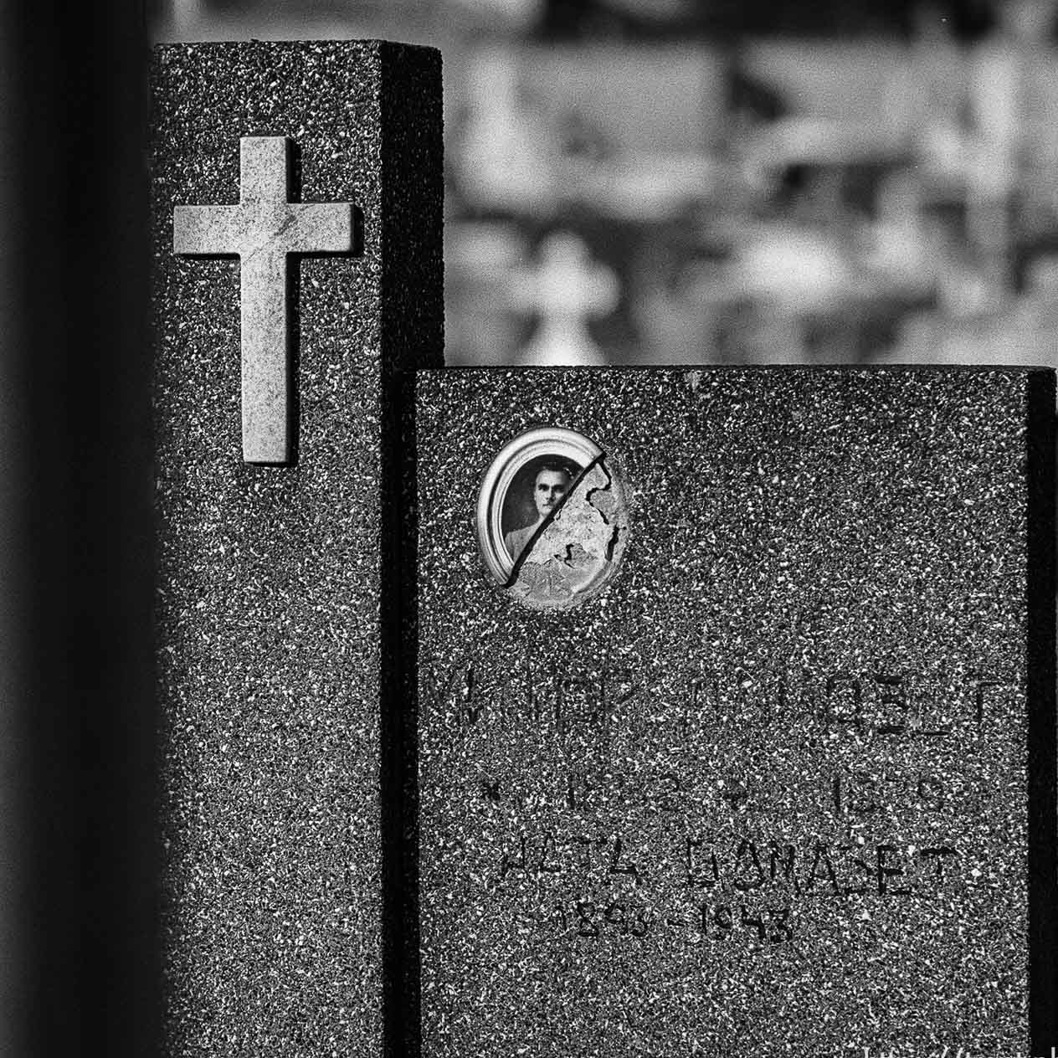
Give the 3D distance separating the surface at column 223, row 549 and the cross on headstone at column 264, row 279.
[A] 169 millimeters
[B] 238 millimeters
[A]
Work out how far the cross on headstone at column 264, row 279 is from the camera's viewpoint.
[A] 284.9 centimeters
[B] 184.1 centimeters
[B]
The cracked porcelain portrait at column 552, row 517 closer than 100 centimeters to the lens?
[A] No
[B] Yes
[A]
